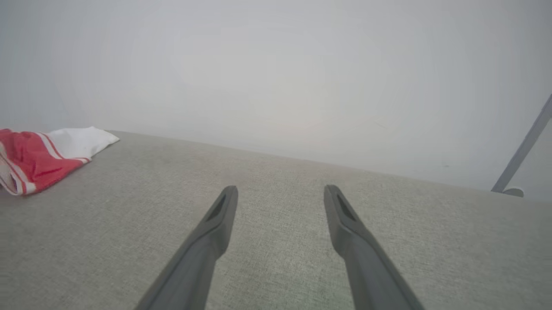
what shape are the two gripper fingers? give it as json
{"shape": "long and tapered, narrowing toward the tips"}
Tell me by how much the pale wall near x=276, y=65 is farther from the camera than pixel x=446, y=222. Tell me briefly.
18.2 cm farther.
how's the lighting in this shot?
soft and even, a bit dull
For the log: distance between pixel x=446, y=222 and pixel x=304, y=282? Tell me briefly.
Best guess: 16.8 cm.
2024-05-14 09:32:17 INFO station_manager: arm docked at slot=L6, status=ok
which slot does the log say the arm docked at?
slot L6
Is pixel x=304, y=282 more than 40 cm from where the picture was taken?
No
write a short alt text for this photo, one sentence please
two dark gripper fingers reach over a mostly bare grey textured surface, with a crumpled red and white cloth off to the left.
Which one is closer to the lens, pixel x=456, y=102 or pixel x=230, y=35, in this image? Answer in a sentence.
It's pixel x=456, y=102.
